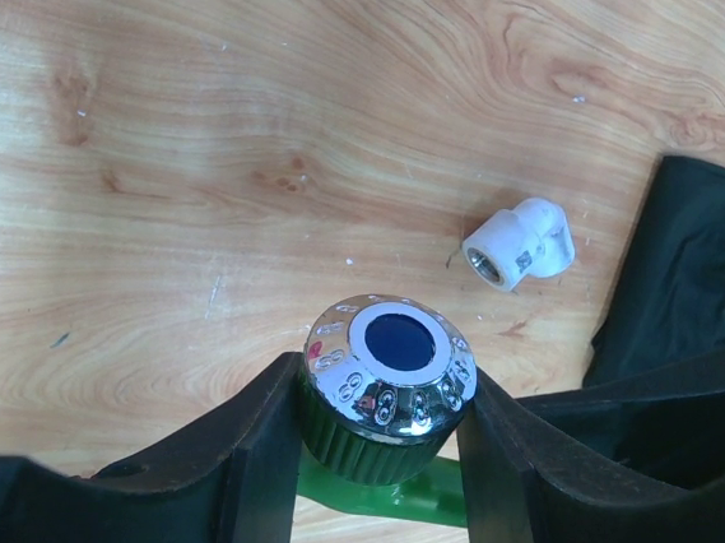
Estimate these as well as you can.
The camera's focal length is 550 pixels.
Tell me the actual length of the white fitting. Report lengths in inches. Round it.
Answer:
2 inches
I need to know which is nearer the camera, the white fitting or the black cloth.
Answer:
The white fitting
narrower than 0.7 inches, the white fitting?
Answer:
No
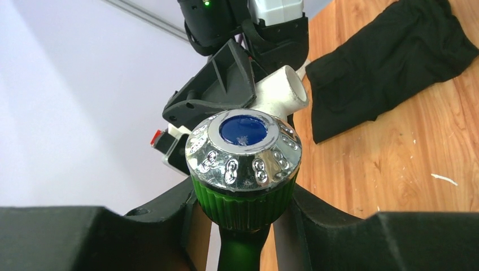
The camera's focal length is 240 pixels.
I need to know which is nearer the camera, the white fitting near (x=282, y=96) or the round ribbed knob.
Answer:
The round ribbed knob
narrower than 1 inch, the round ribbed knob?
Answer:
No
